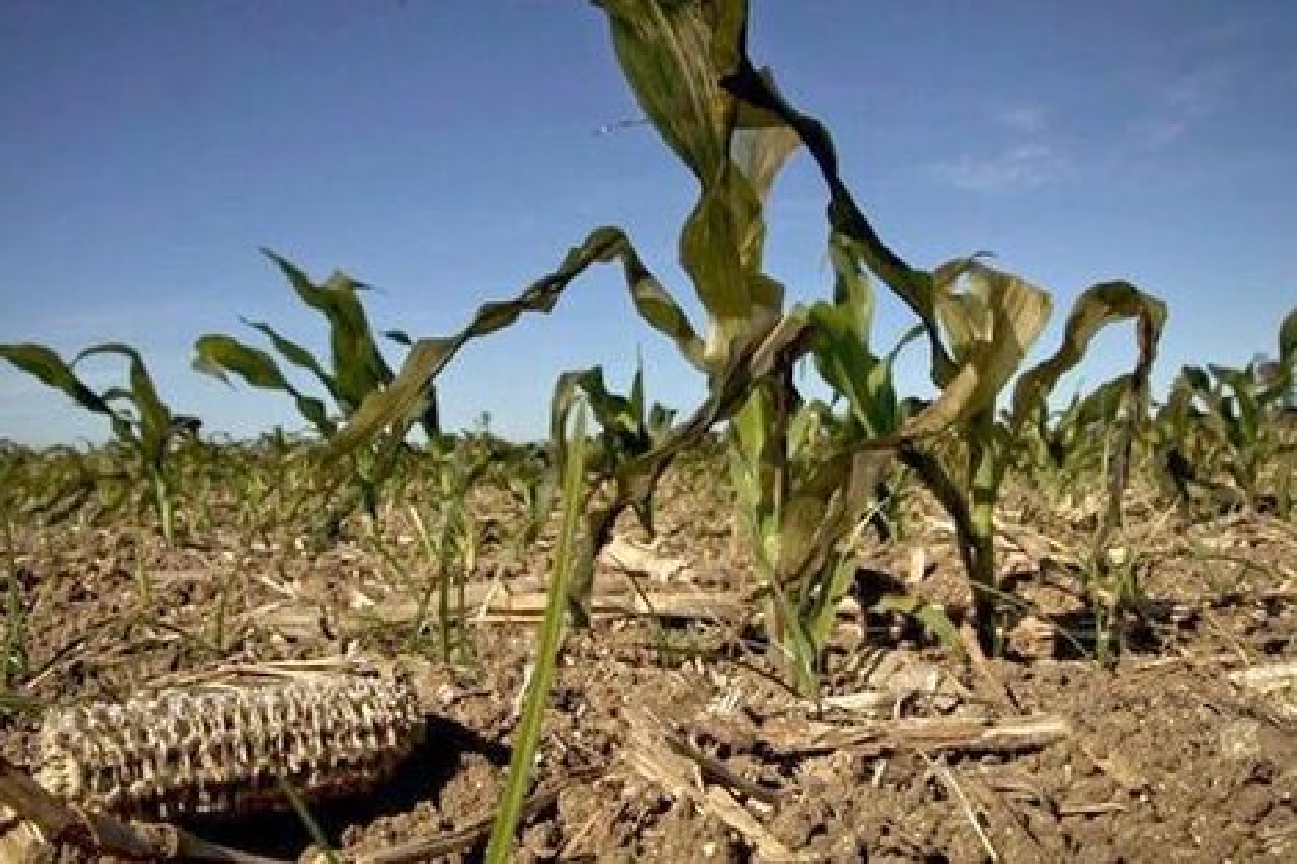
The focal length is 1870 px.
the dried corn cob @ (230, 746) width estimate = 4.4 centimetres
